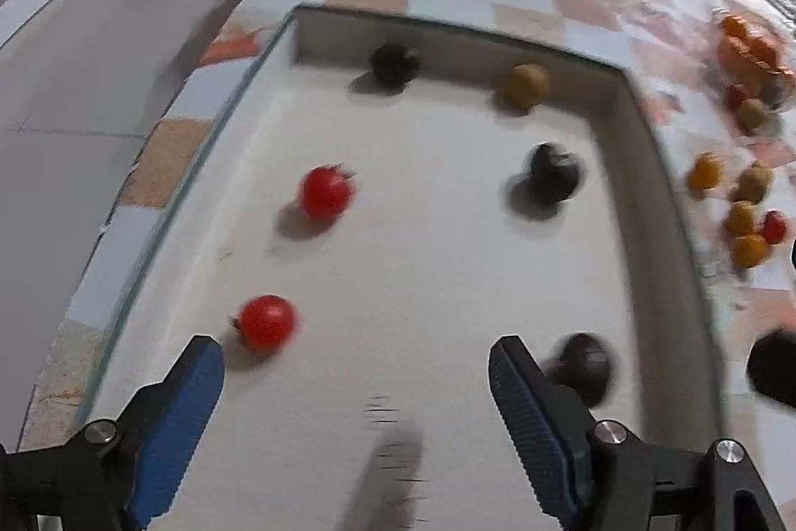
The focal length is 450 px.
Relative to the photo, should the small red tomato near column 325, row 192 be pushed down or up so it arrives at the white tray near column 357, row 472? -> down
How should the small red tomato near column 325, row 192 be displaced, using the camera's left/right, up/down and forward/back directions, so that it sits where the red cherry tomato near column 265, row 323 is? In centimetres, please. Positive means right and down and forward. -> -1.8, 4.5, -3.3
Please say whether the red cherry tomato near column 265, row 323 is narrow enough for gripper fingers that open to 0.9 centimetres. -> no
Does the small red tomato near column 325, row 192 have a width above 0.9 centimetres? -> yes
